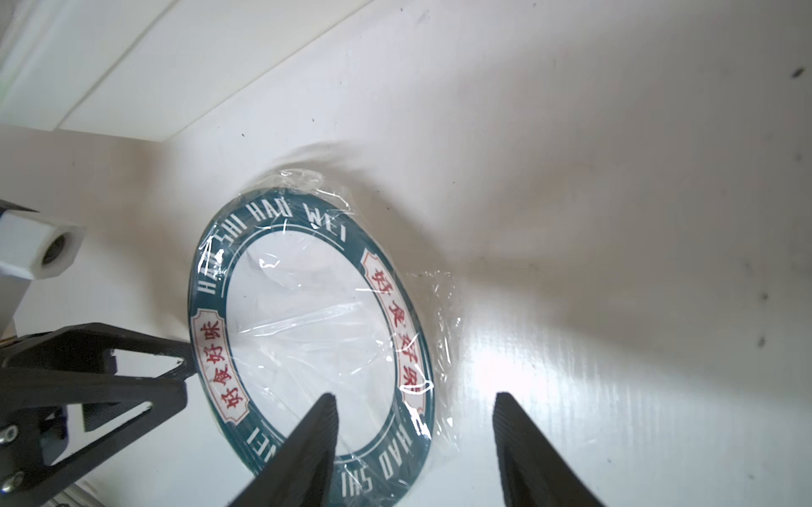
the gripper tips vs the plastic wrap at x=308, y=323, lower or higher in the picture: lower
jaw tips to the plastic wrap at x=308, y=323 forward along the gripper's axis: 7 cm
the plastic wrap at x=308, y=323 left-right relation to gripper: left
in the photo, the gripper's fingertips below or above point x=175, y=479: above
